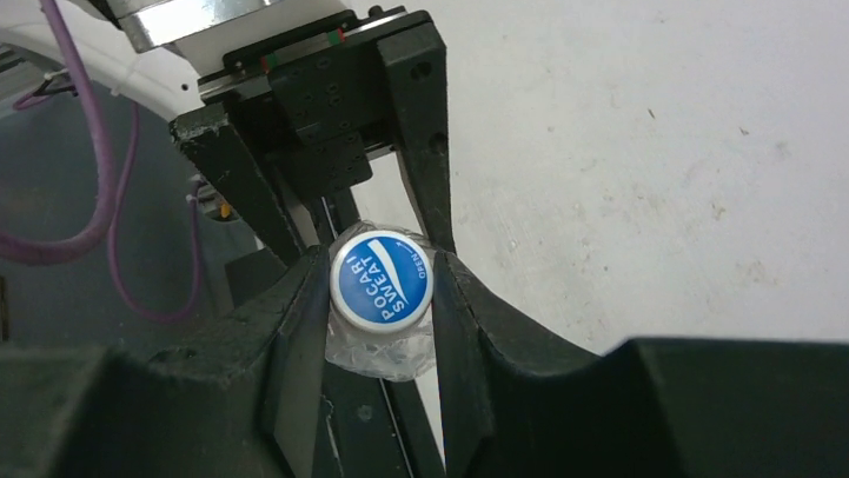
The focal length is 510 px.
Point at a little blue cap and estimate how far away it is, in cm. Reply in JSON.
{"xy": [382, 267], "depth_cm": 13.7}
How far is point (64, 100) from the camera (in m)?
0.74
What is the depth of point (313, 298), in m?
0.11
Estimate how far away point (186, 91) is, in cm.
47.1
